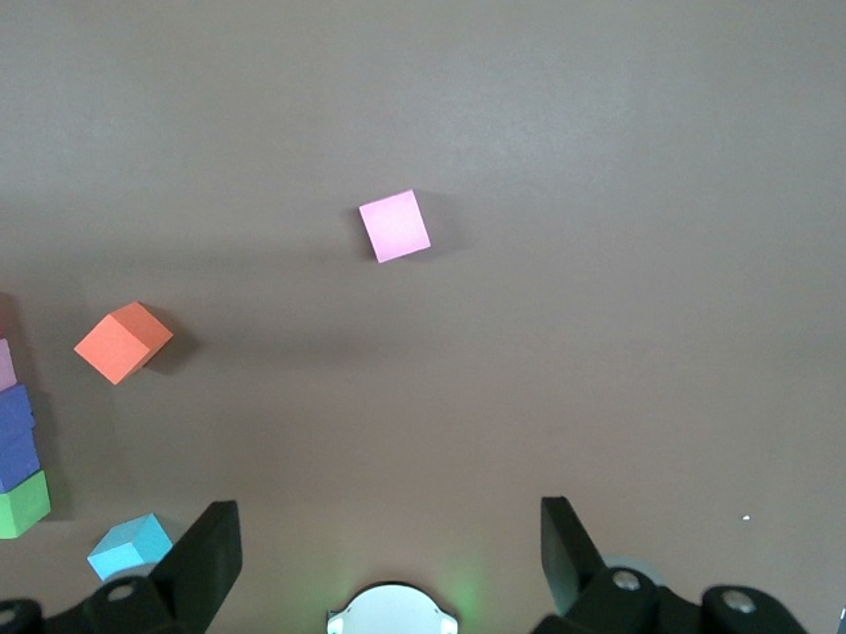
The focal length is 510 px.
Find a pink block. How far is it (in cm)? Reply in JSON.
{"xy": [391, 218], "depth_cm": 53.8}
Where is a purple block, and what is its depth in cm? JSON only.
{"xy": [16, 410], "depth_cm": 62.9}
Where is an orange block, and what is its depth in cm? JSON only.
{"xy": [130, 336], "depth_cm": 56.8}
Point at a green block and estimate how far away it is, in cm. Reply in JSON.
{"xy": [24, 505], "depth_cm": 64.3}
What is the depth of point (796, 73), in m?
0.562
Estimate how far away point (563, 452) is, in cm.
68.1
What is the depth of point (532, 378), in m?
0.652
